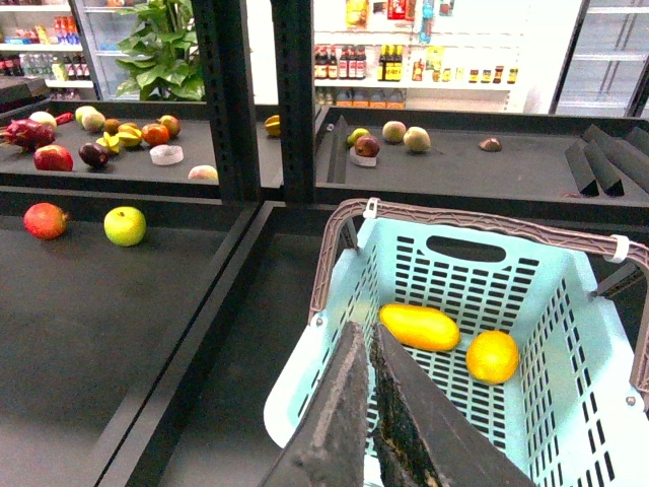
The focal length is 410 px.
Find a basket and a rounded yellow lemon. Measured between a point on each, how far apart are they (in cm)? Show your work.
Basket: pixel (566, 418), depth: about 39.7 cm
Rounded yellow lemon: pixel (492, 354), depth: about 54.0 cm
Offset across the image: about 3.0 cm
Depth offset = 54.0 - 39.7 = 14.3 cm
Straight-line distance = sqrt(offset across the image^2 + depth offset^2) = sqrt(3.0^2 + 14.3^2) = 14.6 cm
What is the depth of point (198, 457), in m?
0.475
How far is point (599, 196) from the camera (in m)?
1.082
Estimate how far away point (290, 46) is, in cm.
73.6
